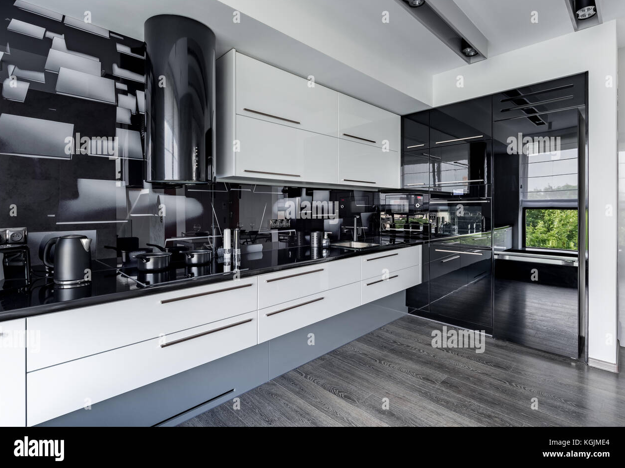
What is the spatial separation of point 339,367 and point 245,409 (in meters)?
0.85

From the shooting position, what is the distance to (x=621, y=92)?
2.94m

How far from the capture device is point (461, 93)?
3.35 meters

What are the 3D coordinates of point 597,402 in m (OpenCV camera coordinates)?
(1.82, 1.07, 2.11)

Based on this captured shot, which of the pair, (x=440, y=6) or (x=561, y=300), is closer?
(x=440, y=6)

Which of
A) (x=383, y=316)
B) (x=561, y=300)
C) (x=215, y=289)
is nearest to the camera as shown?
(x=215, y=289)

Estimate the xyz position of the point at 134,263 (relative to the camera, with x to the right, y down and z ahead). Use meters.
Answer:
(-1.13, 0.19, 2.09)

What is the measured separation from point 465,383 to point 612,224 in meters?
1.69

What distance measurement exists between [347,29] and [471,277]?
2532mm

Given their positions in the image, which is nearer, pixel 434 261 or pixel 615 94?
pixel 615 94

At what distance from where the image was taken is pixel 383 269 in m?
3.15

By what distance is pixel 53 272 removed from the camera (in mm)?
1634

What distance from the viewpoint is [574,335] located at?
2682 millimetres

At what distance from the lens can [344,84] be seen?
9.46 feet

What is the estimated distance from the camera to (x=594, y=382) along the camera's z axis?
2.37 m

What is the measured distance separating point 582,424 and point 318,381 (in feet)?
5.17

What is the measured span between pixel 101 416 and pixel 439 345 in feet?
8.50

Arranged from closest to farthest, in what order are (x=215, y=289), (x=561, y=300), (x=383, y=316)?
(x=215, y=289), (x=561, y=300), (x=383, y=316)

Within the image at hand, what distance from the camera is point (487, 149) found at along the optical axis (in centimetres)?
318

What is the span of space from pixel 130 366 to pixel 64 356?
0.28 m

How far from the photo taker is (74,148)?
1.93 metres

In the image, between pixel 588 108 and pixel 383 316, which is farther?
pixel 383 316

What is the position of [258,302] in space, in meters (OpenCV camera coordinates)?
(-0.34, 0.43, 2.09)
